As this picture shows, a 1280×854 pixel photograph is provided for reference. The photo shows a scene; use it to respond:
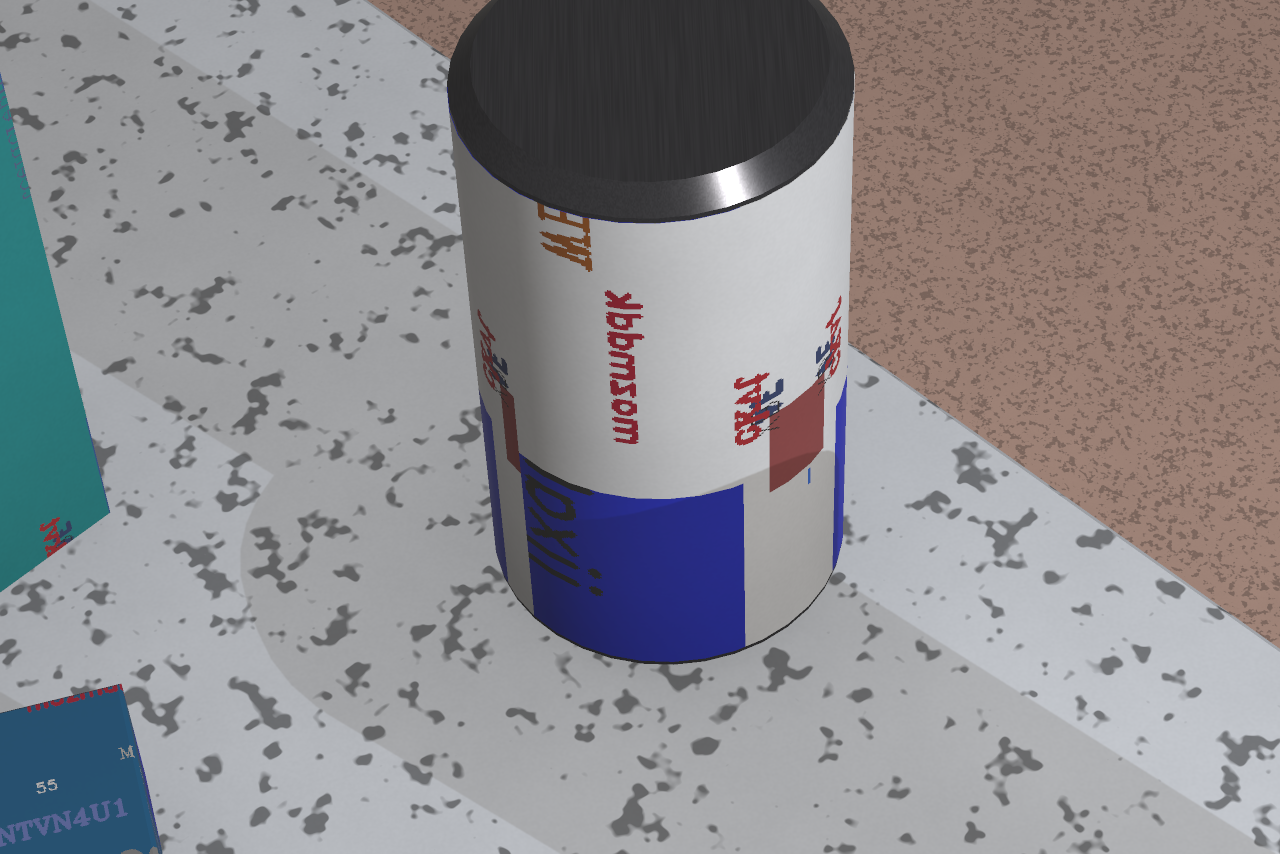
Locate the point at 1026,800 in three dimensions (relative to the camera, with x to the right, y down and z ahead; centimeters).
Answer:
(6.8, 6.6, 54.7)

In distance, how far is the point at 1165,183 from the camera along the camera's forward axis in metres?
1.51

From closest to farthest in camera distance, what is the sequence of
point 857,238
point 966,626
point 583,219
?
point 583,219, point 966,626, point 857,238

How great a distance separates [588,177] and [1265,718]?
0.556ft

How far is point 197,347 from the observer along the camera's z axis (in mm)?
626

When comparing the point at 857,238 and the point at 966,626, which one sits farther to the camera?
the point at 857,238

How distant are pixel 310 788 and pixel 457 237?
0.14 meters

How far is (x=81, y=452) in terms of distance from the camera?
1.904 ft

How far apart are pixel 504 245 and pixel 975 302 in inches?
38.58

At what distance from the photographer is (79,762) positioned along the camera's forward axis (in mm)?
523

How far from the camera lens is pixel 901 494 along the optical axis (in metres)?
0.59

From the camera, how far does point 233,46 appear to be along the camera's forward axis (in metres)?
0.69

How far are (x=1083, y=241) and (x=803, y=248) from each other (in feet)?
3.30

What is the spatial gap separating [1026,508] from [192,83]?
0.21m

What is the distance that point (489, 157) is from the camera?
1.600 feet

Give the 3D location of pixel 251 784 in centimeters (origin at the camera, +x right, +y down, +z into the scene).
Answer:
(-7.0, 6.4, 55.4)

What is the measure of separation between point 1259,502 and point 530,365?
908 mm

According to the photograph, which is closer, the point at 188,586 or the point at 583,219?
the point at 583,219

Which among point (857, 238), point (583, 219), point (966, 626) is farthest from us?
point (857, 238)

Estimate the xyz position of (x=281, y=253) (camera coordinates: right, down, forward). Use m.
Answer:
(-0.075, -0.036, 0.643)

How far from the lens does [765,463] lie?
20.86 inches

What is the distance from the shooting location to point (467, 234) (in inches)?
20.14

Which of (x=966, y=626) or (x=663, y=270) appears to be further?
(x=966, y=626)
